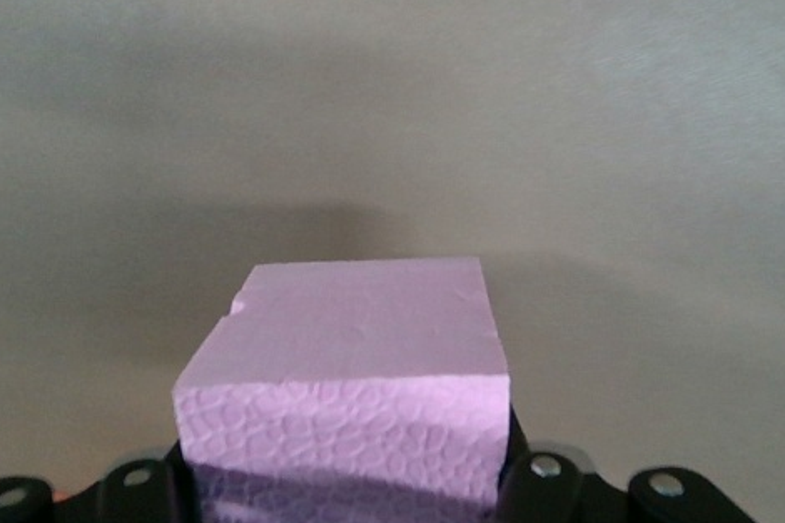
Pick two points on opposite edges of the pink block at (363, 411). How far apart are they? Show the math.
Physical span ≈ 5.6 cm
Endpoints: (176, 411), (508, 411)
Apparent span = 508 − 176 = 332 px
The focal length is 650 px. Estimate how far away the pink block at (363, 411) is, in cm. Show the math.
Distance from the camera = focal length × physical span / apparent span = 650 × 5.6 / 332 = 11.0 cm
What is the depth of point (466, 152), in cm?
22.6
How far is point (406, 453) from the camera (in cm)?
11.0
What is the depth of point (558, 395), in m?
0.24
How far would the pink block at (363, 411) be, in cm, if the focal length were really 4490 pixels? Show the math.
Distance from the camera = focal length × physical span / apparent span = 4490 × 5.6 / 332 = 75.7 cm
